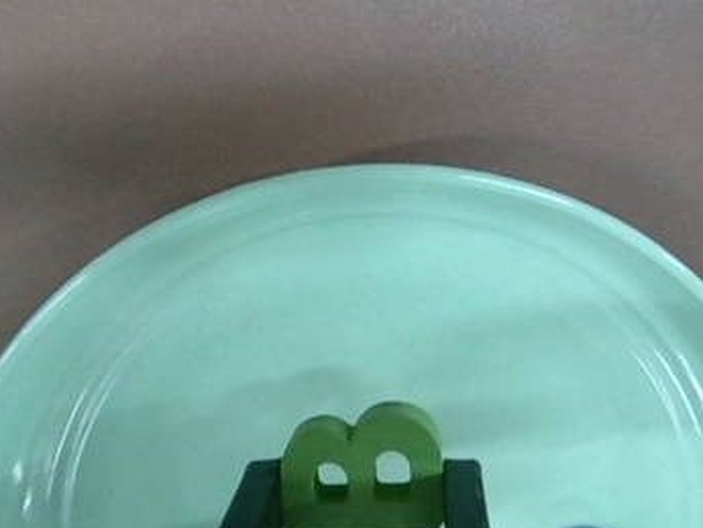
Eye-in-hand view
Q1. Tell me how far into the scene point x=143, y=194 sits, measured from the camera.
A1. around 18.4 centimetres

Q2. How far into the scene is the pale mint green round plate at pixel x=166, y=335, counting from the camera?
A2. around 18.9 centimetres

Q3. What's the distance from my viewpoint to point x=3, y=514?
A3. around 18.7 centimetres

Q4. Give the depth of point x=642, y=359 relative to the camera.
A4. around 18.6 centimetres

